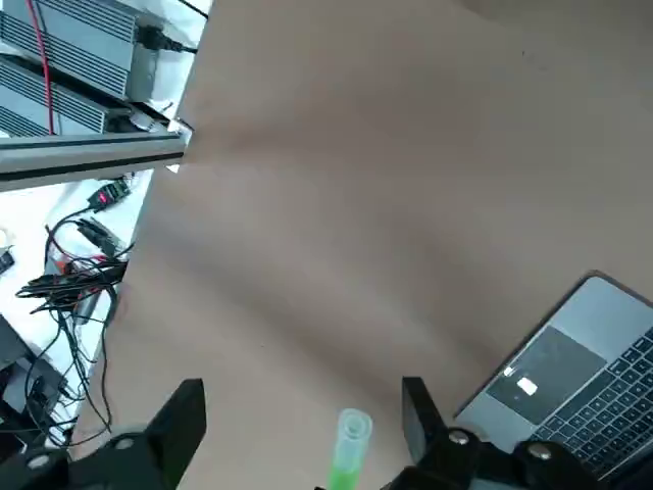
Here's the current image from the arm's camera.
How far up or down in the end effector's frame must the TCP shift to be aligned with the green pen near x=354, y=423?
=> Down: 2.2 centimeters
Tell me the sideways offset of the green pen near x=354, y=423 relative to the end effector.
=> Right: 2.0 centimeters
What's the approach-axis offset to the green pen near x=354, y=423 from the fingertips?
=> 1.0 centimeters
